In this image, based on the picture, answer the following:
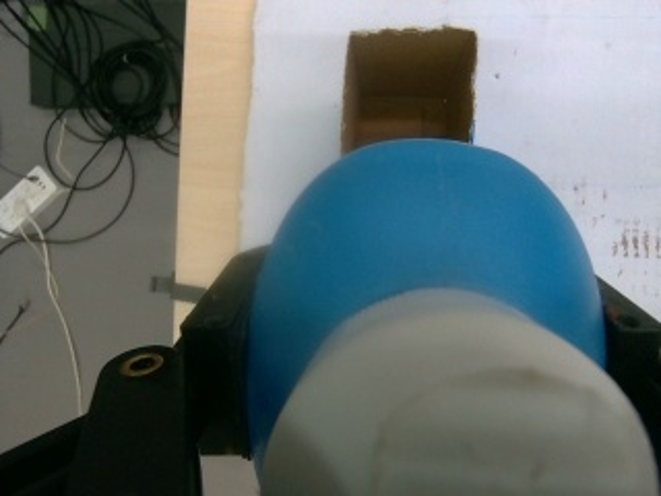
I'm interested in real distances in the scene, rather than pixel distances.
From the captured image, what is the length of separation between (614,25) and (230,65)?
16.99 inches

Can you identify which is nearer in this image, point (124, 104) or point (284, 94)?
point (284, 94)

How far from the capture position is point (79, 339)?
135.6cm

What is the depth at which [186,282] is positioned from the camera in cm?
54.4

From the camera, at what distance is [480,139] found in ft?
1.614

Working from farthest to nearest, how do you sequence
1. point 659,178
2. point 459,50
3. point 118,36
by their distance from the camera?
1. point 118,36
2. point 659,178
3. point 459,50

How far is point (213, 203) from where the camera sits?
1.753 ft

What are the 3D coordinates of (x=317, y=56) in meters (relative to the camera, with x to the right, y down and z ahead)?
(-0.014, -0.217, 0.511)

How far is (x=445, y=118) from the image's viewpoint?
0.487 meters

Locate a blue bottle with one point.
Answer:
[424, 280]

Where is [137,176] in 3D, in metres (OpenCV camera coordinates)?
(-0.548, -0.203, 1.307)

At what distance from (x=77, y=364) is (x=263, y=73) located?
1208 mm

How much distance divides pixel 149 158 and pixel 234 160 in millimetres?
881

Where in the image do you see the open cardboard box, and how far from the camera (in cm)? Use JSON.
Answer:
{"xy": [410, 87], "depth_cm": 46.4}

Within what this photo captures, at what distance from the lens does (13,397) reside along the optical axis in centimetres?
139.7

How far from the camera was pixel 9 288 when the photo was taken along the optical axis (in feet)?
4.516

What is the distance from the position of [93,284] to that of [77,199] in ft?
0.820

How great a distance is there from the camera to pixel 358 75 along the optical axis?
0.423 meters

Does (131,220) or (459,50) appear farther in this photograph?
(131,220)
